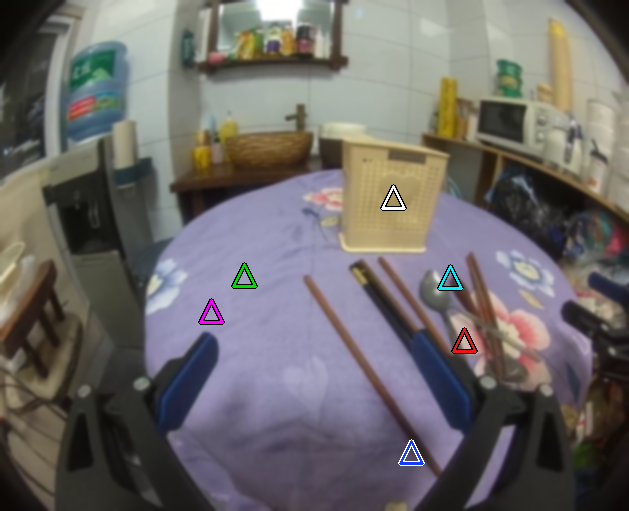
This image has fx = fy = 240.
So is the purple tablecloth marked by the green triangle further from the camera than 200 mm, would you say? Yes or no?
Yes.
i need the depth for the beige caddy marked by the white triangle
About 294 mm.
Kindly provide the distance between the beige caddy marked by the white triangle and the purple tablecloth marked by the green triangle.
About 214 mm.
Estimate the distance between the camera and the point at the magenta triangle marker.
About 231 mm.
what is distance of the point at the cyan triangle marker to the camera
About 295 mm.
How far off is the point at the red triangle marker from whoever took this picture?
About 203 mm.
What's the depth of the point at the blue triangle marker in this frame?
About 118 mm.
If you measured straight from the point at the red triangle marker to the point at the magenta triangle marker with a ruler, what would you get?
About 262 mm.
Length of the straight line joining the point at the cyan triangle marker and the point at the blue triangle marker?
About 241 mm.
